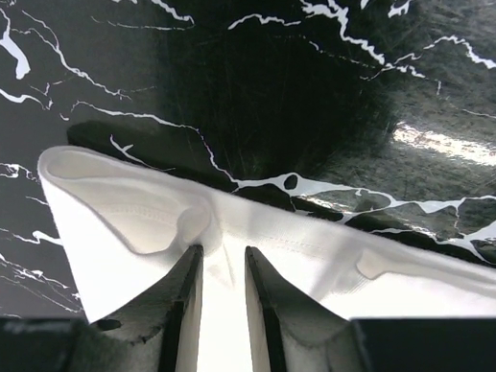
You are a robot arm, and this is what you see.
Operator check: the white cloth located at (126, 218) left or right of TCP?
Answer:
left
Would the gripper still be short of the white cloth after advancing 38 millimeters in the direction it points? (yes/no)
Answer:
No.
